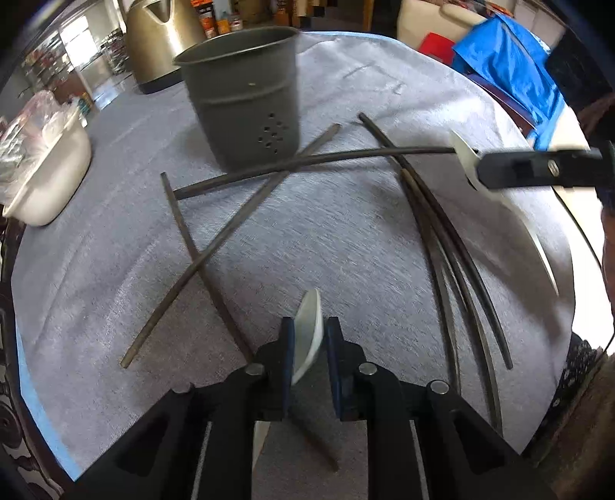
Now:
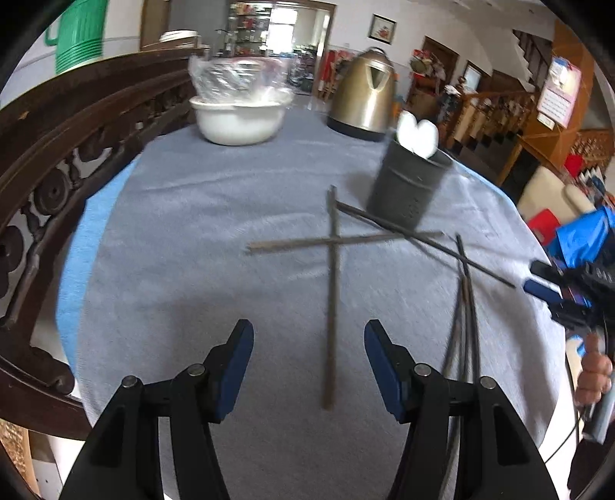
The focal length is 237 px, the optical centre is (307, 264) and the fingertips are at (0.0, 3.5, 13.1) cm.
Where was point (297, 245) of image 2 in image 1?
[166, 307]
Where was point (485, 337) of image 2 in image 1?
[474, 238]
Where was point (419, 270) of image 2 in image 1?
[337, 204]
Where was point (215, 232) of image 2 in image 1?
[96, 351]
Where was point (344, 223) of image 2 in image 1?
[201, 216]
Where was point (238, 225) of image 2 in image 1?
[103, 327]
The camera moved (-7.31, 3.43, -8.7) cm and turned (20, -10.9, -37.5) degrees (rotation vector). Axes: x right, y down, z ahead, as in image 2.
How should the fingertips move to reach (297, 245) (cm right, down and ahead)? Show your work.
Same point in image 1: (166, 307)
Lens distortion: too large to triangulate
Depth: about 23.1 cm
Right of the camera = (x - centre x) * depth / focal length = (297 - 307) * 23.1 / 237 = -1.0 cm
Down from the camera = (y - centre y) * depth / focal length = (245 - 264) * 23.1 / 237 = -1.9 cm
From the fingertips = (right, down, depth) - fingertips = (-1.0, -1.9, 23.1) - (0.0, 3.5, 13.1) = (-1.0, -5.4, 10.0) cm
Is that point where the fingertips would close? no
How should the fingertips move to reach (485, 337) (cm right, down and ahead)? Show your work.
Same point in image 1: (474, 238)
Lens distortion: significant, but it mostly cancels in the depth
Corrected for the turn = (474, 238) rotated by (-20, 10.9, 37.5) degrees = (521, 480)
Shift in y = 480 - 337 = 143 px
Pixels from centre = 480 - 264 = 216 px
Depth = (focal length * move down - pixels from centre * move ahead) / shift = (237 * 3.43 - 216 * (-8.7)) / 143 = (812.91 - (-1879.2)) / 143 = 2692.11 / 143 = 18.8 cm
Right of the camera: about 18.7 cm
Down from the camera: about 7.7 cm
From the fingertips = (right, down, depth) - fingertips = (18.7, 7.7, 18.8) - (0.0, 3.5, 13.1) = (18.7, 4.2, 5.7) cm
Is that point where the fingertips would close? no
